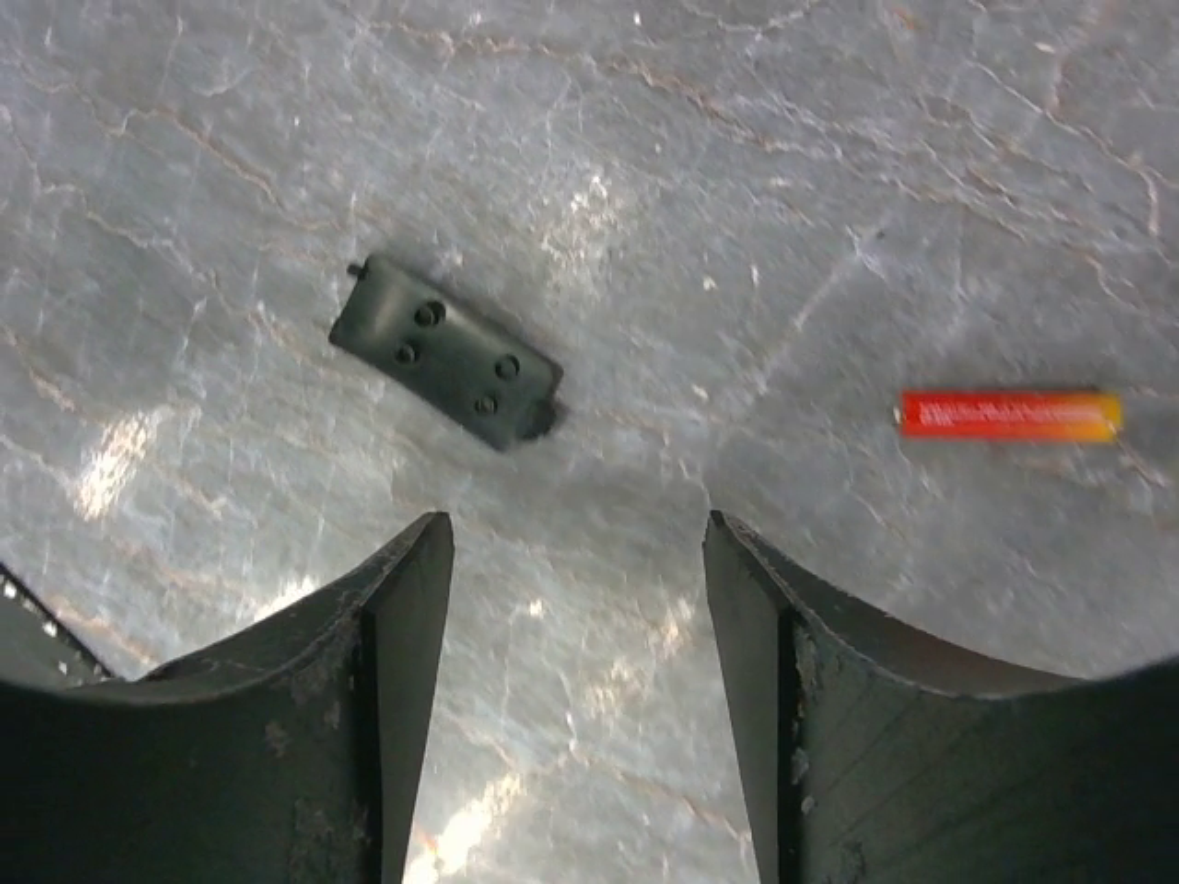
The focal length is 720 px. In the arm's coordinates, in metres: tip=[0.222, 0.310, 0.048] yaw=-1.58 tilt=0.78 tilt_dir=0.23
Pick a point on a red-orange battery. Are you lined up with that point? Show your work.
Red-orange battery: pixel (1065, 415)
Spot straight below the gripper: (609, 495)
Error right in the picture ~ 0.100 m
Error up in the picture ~ 0.023 m
Picture right, in the arm's axes = (cos(yaw), sin(yaw)) = (cos(-1.58), sin(-1.58)) = (-0.009, -1.000)
Picture up, in the arm's axes = (-sin(yaw), cos(yaw)) = (1.000, -0.009)
Move = error right * picture right + error up * picture up = 0.100 * (-0.009, -1.000) + 0.023 * (1.000, -0.009) = (0.022, -0.100) m
Target = tip + move = (0.222, 0.310) + (0.022, -0.100) = (0.244, 0.210) m
Distance to move = sqrt(0.022**2 + (-0.100)**2) = 0.102 m
Lined up (within 0.02 m)? 0.102 >= 0.02, so no
